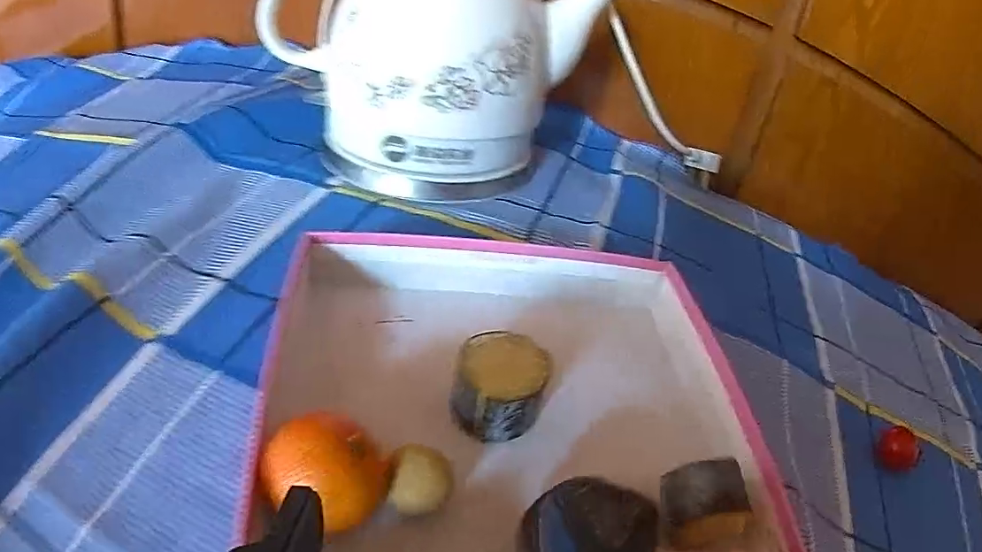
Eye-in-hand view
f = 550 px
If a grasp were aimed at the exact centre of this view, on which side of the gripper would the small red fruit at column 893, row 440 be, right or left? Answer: right
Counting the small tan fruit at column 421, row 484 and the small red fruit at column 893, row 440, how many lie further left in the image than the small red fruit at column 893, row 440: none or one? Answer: one
